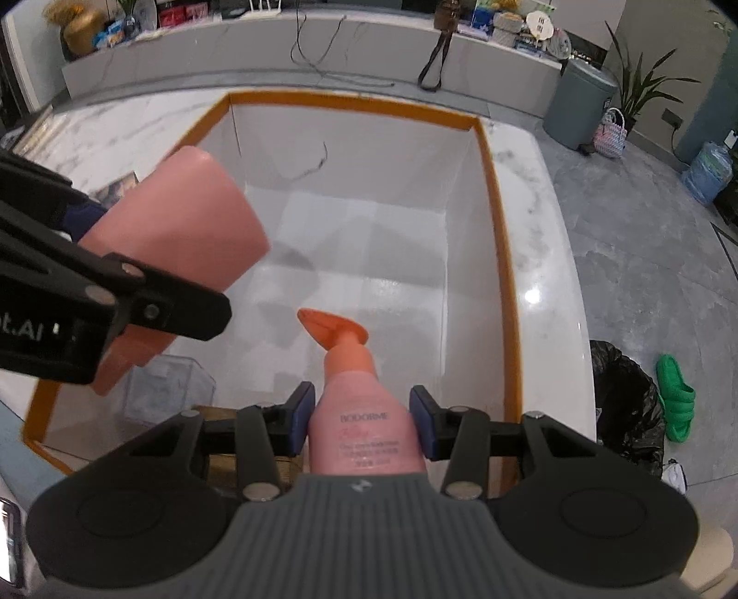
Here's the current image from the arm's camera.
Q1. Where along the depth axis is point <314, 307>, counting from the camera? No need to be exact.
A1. 272mm

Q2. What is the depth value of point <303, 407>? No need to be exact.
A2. 120mm

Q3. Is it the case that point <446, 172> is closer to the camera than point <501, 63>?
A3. yes

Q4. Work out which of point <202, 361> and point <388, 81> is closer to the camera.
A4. point <202, 361>

